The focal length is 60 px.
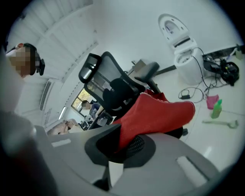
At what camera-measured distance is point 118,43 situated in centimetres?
148.5

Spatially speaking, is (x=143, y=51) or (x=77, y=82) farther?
(x=77, y=82)

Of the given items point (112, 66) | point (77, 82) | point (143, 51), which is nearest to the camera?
point (112, 66)

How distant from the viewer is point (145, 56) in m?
1.299

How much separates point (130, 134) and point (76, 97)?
186.18 inches

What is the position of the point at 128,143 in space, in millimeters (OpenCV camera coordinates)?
(9, 78, 80)

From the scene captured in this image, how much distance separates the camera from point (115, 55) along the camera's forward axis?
2.159 m

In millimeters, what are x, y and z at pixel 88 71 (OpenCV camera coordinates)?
(-382, -272, 553)

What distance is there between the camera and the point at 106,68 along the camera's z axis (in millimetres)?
519

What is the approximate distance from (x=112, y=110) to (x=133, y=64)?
1889 mm

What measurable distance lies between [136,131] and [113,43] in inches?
95.18

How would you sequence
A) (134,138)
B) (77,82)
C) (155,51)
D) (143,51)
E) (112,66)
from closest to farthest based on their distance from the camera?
(134,138) < (112,66) < (155,51) < (143,51) < (77,82)

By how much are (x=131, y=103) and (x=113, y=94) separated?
20.1cm

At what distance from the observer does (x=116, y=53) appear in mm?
1976

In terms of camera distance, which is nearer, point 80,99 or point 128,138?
point 128,138

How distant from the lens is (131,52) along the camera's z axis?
4.906 ft

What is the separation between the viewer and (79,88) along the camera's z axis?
11.055 ft

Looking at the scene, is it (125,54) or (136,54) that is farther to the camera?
(125,54)

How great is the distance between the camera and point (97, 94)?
2.013ft

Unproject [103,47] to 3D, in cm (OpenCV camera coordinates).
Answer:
(-88.3, -222.9, 213.6)

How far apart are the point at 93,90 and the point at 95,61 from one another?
308 millimetres

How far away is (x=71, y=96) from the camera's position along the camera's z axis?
10.396 feet

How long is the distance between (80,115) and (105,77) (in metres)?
4.361
